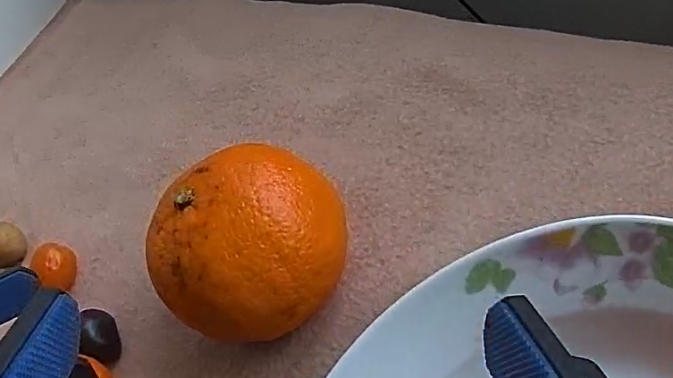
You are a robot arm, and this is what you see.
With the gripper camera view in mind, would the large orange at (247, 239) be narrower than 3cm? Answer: no
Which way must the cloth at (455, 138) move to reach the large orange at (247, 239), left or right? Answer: left
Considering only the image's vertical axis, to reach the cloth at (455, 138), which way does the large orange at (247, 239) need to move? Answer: up
